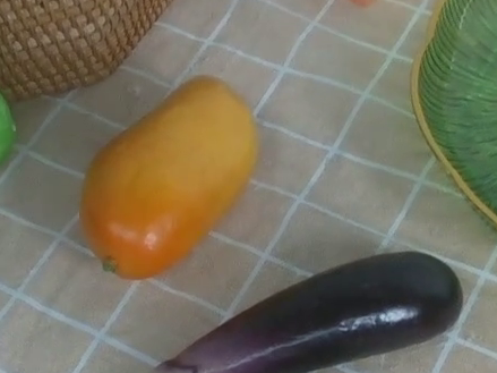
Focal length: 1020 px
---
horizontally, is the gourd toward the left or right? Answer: Left
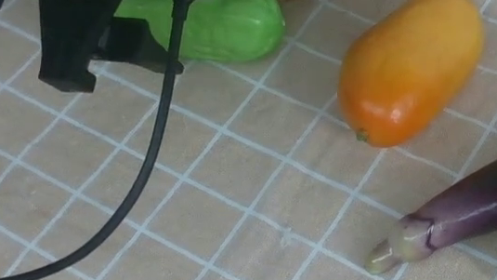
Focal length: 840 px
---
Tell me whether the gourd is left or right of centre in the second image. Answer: Right
